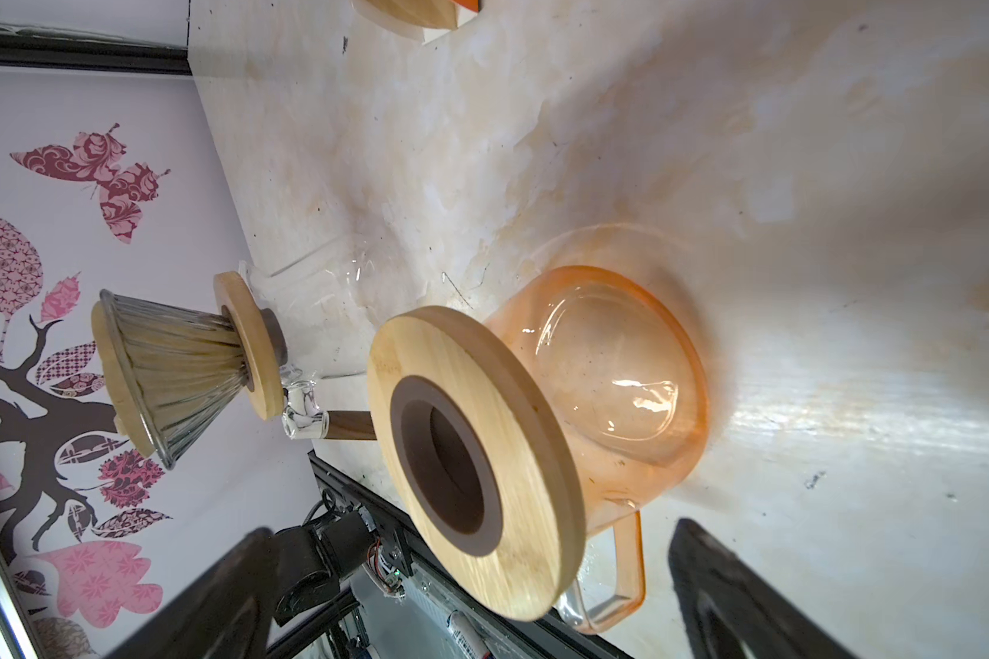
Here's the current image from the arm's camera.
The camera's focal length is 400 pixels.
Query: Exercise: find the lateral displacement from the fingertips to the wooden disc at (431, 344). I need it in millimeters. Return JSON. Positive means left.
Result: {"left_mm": 11}
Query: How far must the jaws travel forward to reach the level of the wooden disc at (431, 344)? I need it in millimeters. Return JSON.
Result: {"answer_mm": 43}
